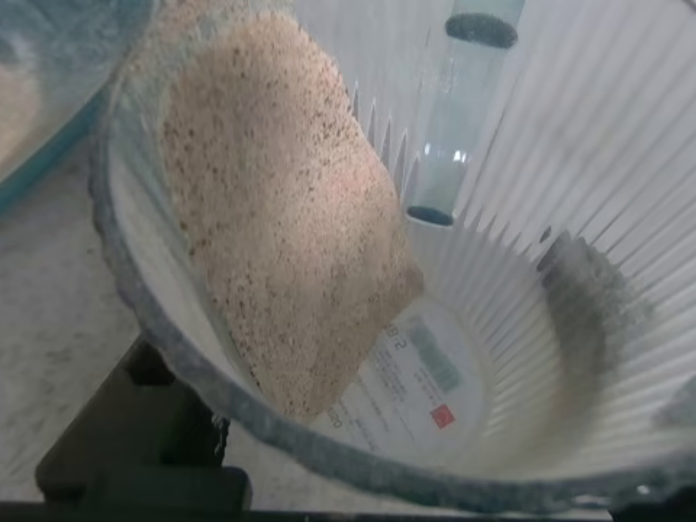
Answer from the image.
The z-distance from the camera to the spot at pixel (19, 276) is 22.3 centimeters.
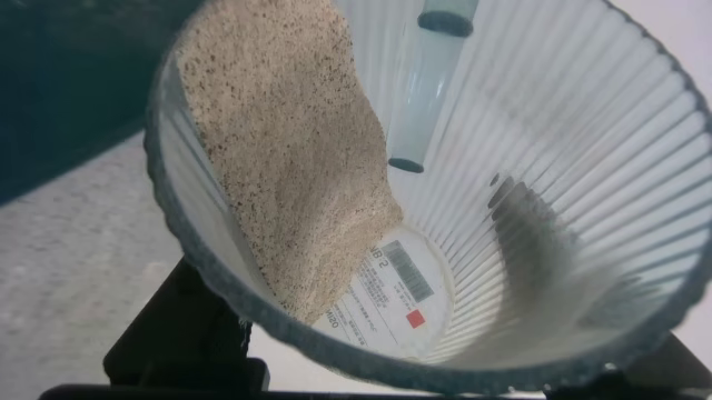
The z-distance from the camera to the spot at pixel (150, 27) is 11.9 centimeters.
